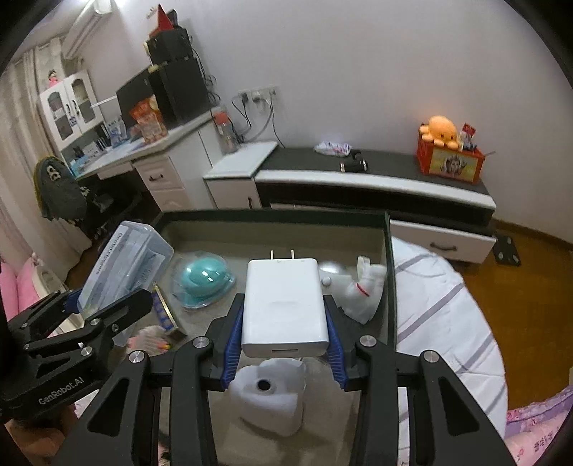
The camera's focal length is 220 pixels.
checking depth order, the teal round case located at [203, 280] or the white bottle located at [268, 398] nearer the camera? Answer: The white bottle.
Give the depth of point [282, 162] relative to the camera. Answer: 108.0 cm.
Do you think the white plug charger located at [284, 305] or the round striped table located at [448, 323] is closer to the camera? Answer: The white plug charger.
